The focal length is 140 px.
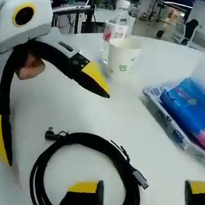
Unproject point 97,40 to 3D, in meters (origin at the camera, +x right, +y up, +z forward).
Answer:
(-0.035, 0.264, 0.547)

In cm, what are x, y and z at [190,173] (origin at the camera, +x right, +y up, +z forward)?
(12.2, -10.3, 14.6)

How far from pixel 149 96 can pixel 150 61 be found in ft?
0.792

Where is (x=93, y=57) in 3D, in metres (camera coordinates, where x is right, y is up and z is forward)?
(-0.032, 0.134, 0.402)

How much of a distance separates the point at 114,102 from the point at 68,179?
0.518ft

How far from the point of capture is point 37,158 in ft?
0.538

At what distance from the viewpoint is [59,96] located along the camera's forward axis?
26.2 centimetres

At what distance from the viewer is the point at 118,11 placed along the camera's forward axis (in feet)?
0.912

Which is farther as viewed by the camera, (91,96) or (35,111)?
(91,96)

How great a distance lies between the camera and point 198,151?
15.6 cm

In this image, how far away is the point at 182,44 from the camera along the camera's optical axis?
2568mm

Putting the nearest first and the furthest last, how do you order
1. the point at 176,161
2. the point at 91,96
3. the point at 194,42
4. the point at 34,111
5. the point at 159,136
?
1. the point at 176,161
2. the point at 159,136
3. the point at 34,111
4. the point at 91,96
5. the point at 194,42

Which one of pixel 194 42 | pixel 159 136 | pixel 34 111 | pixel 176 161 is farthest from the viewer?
pixel 194 42

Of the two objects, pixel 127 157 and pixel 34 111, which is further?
pixel 34 111

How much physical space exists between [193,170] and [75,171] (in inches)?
6.71

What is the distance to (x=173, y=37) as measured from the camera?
2892mm

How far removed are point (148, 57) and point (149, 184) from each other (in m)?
0.426

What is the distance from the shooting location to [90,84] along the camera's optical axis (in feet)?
0.563

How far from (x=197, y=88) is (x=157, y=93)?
8.0 centimetres

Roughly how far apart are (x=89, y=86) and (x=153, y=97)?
0.425 feet

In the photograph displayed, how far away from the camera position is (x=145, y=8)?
4.228m

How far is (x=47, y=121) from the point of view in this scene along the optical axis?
0.213m
